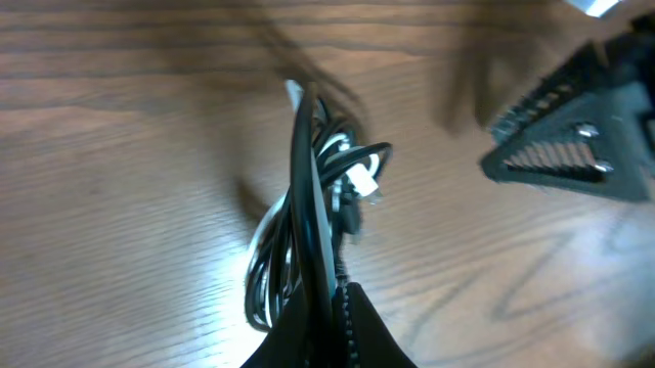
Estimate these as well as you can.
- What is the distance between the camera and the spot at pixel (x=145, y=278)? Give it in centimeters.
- 20.0 centimeters
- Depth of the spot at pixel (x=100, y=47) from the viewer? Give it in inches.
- 7.0 inches
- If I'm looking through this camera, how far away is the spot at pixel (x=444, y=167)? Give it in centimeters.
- 25.5 centimeters
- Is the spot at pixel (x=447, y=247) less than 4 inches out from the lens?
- No
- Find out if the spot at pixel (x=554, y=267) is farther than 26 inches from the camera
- No
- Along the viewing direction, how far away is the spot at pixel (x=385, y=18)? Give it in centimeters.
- 22.5 centimeters
